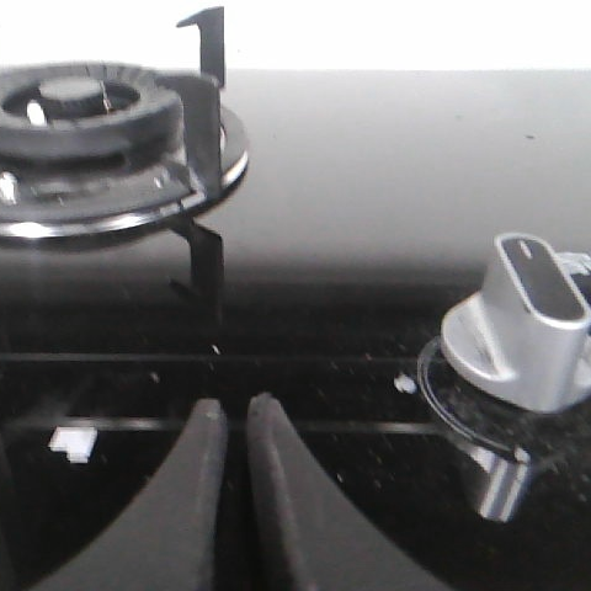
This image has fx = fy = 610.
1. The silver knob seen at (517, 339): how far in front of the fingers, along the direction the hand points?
The silver knob seen at (517, 339): 1.9 in.
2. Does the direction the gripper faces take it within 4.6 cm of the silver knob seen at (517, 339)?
No
